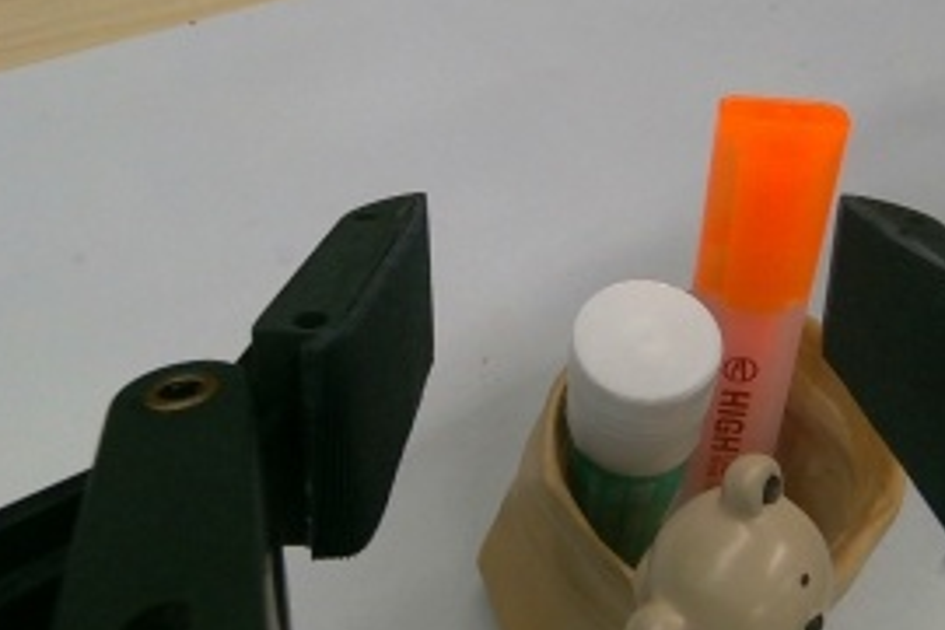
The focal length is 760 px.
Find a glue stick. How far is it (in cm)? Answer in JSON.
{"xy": [645, 337], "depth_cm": 12.6}
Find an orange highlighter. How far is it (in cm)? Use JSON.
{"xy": [778, 134], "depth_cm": 13.6}
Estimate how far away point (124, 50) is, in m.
0.31
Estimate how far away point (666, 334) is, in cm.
12.7
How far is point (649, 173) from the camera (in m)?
0.31
